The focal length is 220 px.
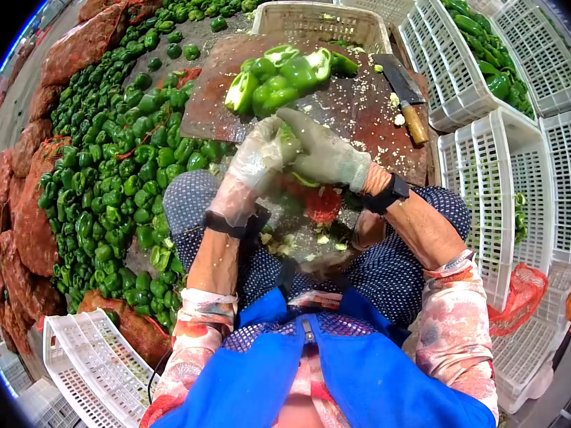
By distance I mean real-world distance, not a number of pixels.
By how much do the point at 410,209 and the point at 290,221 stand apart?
0.492 meters

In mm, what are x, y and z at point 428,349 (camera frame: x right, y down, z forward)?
(161, 154, 174)

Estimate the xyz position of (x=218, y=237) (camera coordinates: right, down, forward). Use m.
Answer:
(-0.087, 0.030, 0.276)

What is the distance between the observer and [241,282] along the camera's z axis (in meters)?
0.366

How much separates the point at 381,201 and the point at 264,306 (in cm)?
24.1

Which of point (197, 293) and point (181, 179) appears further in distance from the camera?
point (181, 179)

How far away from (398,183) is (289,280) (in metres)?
0.275

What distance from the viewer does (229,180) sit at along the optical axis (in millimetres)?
263

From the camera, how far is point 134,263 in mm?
712

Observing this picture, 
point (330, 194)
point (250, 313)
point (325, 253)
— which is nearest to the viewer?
point (250, 313)

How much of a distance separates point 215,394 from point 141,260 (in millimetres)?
752

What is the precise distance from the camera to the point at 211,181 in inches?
12.99

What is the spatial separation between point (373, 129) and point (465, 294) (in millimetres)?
342

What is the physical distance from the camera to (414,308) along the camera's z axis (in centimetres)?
28.2

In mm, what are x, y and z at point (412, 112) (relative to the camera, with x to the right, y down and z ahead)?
(257, -212, 362)

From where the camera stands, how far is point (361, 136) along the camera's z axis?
1.287 ft

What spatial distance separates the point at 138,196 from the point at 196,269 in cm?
51.3

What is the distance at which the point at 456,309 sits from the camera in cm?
17.3

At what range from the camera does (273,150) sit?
0.252 m

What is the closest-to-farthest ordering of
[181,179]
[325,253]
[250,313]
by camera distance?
[181,179], [250,313], [325,253]

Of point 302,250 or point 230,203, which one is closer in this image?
point 230,203

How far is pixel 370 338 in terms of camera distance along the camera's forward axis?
20.8cm
